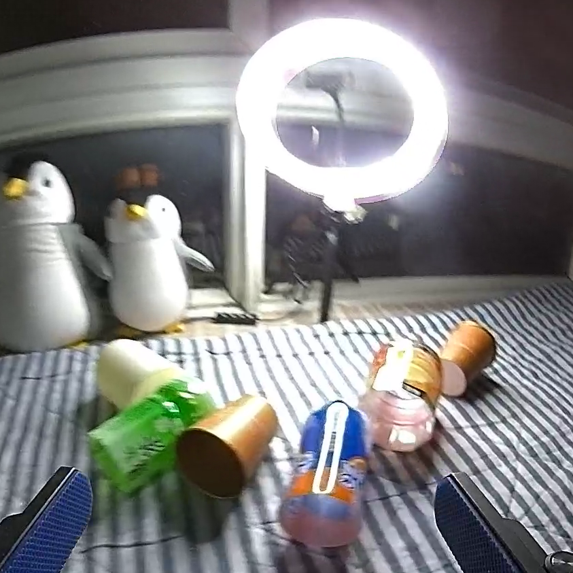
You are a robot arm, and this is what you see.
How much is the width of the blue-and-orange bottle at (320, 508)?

My estimate is 5.4 centimeters.

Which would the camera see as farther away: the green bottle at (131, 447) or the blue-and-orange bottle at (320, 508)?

The farther one is the green bottle.

